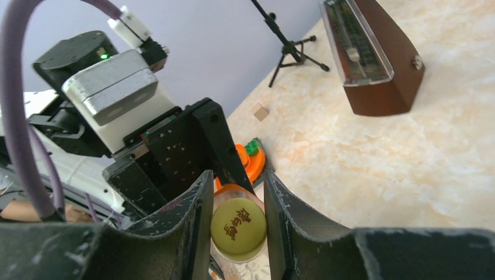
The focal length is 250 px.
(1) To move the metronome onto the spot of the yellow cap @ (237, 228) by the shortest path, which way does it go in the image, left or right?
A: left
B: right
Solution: A
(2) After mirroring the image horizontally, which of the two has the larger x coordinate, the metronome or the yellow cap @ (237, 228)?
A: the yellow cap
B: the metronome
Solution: A
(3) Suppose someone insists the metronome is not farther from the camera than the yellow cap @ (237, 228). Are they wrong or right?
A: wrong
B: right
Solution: A
